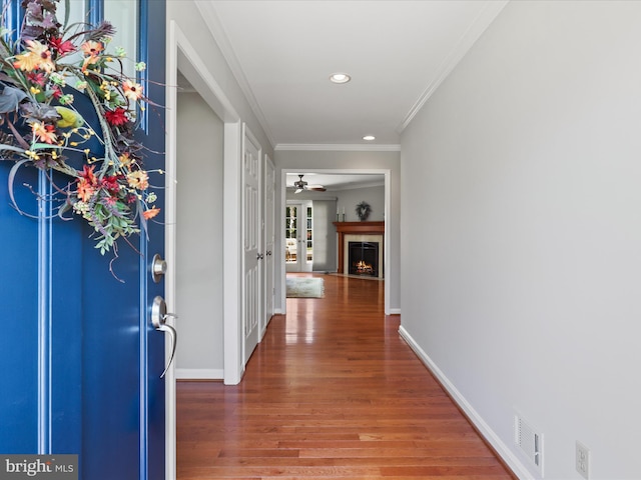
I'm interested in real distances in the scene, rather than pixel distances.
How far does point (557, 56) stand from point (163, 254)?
65.7 inches

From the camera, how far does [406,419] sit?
219cm

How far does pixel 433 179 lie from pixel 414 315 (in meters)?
1.37

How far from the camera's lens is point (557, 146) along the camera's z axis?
1.36m

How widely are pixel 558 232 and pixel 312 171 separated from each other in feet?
12.3

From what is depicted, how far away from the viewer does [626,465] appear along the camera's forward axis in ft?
3.54

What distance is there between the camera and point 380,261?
27.6 feet

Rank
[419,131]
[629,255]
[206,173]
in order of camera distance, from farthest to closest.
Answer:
1. [419,131]
2. [206,173]
3. [629,255]

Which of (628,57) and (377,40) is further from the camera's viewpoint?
(377,40)

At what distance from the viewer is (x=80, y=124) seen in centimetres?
66

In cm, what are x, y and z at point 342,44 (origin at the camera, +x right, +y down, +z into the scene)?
(14, -123, 222)

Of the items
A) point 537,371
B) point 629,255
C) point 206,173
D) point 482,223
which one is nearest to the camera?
point 629,255

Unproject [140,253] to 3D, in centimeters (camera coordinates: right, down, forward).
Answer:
(-49, 4, 96)

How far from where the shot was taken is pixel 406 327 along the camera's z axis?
3.81m

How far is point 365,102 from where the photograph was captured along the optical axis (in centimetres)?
324

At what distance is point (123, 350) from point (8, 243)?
0.44 m

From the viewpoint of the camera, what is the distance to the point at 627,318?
1.07 meters

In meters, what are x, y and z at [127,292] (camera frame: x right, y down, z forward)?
(-0.52, 0.14, 0.95)

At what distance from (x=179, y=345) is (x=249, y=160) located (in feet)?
5.45

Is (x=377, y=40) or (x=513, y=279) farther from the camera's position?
(x=377, y=40)

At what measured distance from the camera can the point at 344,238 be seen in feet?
30.1

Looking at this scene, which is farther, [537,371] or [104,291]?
[537,371]

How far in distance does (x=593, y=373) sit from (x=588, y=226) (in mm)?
497
